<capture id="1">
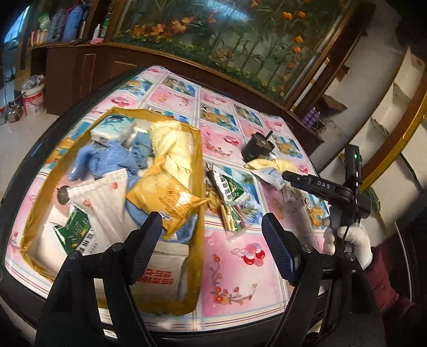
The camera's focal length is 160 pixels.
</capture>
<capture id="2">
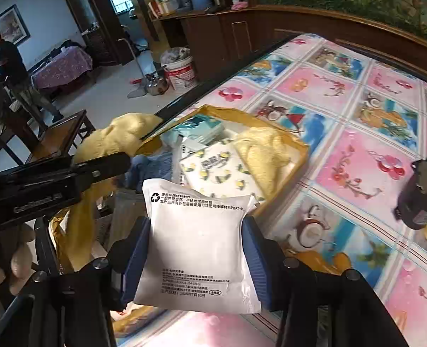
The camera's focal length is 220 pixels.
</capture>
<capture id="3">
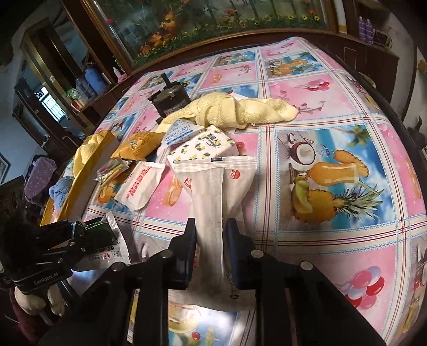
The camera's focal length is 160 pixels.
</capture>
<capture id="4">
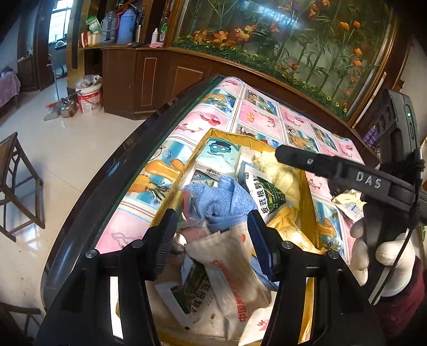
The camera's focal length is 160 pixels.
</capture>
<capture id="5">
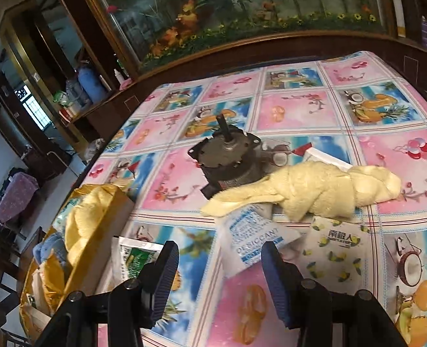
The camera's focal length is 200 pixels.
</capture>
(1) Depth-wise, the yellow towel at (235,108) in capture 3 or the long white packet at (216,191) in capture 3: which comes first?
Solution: The long white packet
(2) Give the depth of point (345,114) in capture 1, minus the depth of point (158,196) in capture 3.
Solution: 1.088 m
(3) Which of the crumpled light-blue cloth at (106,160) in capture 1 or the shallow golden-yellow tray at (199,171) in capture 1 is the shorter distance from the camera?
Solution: The crumpled light-blue cloth
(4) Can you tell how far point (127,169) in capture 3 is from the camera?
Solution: 0.250 m
